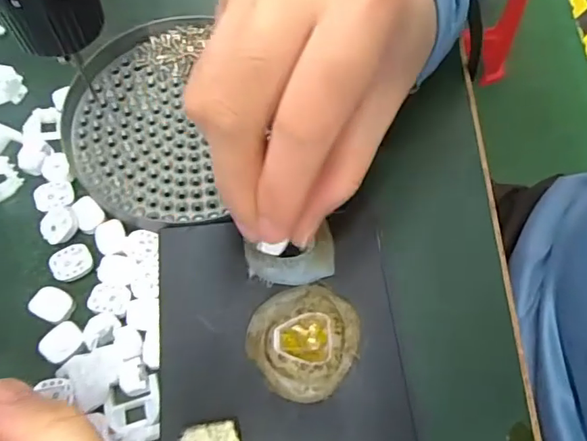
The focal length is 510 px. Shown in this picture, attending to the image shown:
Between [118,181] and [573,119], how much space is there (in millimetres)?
1259

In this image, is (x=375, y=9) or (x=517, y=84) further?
(x=517, y=84)

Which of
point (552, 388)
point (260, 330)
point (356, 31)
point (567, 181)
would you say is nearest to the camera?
point (356, 31)

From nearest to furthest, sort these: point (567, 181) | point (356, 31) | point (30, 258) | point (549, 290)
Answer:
point (356, 31)
point (30, 258)
point (549, 290)
point (567, 181)

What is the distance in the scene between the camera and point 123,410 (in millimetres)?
199

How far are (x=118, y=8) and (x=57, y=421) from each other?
346 mm

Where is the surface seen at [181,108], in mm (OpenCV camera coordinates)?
(-55, -55, 252)

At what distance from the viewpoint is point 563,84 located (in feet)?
3.993

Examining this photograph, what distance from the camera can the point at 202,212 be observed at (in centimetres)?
22.8

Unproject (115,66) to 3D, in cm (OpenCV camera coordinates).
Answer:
(-9.1, -7.8, 26.1)

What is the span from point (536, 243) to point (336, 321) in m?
0.238

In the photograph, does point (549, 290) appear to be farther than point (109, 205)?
Yes

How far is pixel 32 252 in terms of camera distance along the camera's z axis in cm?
23.0

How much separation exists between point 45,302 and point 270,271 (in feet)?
0.317

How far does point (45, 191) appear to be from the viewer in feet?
0.763

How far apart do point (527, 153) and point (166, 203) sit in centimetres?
120.8

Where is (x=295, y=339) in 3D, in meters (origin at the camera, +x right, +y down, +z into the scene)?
(0.001, 0.044, 0.189)

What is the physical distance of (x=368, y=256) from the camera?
0.959ft

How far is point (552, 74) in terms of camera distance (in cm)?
121.8

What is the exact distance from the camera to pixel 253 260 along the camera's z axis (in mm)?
204

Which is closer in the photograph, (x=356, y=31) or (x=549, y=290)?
(x=356, y=31)

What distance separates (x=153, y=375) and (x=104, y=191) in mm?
85

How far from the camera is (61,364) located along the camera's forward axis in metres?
0.205
